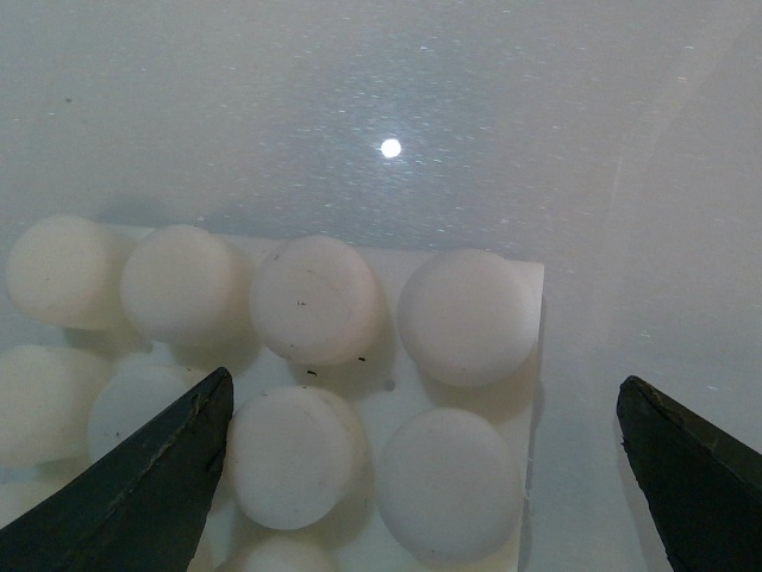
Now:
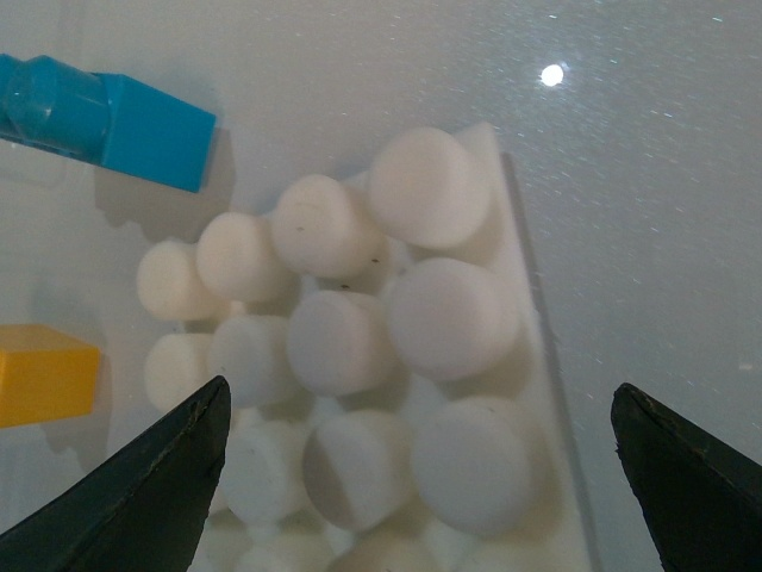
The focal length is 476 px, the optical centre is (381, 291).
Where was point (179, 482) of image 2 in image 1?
on the gripper
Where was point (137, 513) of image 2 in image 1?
on the gripper
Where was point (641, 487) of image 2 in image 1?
on the gripper
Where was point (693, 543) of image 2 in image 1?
on the gripper
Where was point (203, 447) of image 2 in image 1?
on the gripper
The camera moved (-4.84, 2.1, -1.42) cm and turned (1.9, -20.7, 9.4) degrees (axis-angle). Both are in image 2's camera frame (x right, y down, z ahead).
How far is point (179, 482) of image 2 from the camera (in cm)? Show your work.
Match in image 1: it moves with the camera, so can't triangulate
Depth by eye ≈ 7.8 cm
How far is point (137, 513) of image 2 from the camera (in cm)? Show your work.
Match in image 1: it moves with the camera, so can't triangulate
Depth by eye ≈ 6.8 cm
